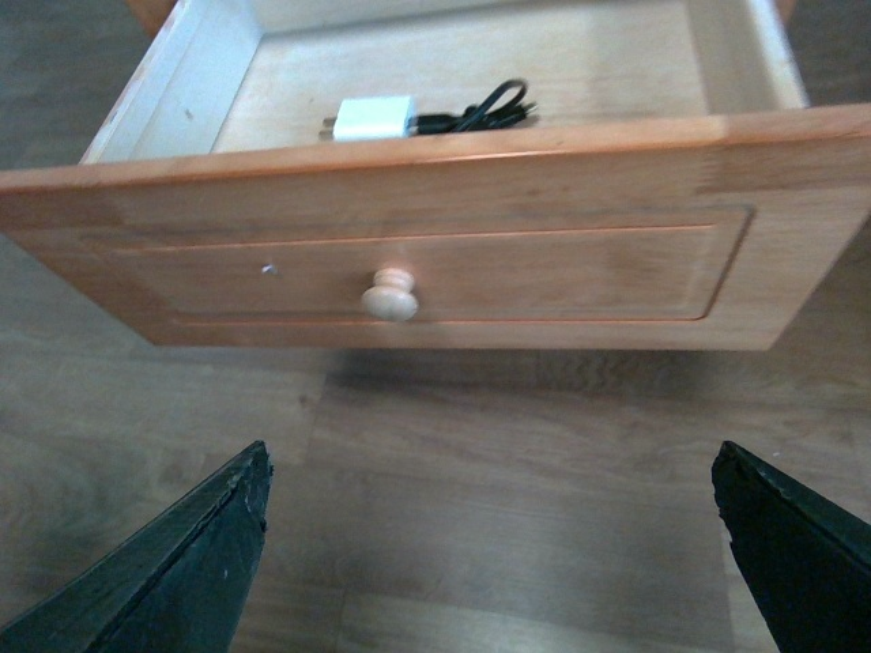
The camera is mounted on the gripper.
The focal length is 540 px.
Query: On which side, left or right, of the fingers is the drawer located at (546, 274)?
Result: Right.
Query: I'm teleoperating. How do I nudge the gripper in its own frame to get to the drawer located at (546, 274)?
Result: Right by 4.0 cm / down by 2.8 cm / forward by 14.5 cm.
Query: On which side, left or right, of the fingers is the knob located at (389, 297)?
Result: Left.
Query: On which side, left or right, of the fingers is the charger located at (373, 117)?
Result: Left.
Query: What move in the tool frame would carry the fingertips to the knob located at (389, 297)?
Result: Left by 2.9 cm / down by 3.8 cm / forward by 14.2 cm.
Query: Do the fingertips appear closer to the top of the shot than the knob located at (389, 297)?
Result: No.
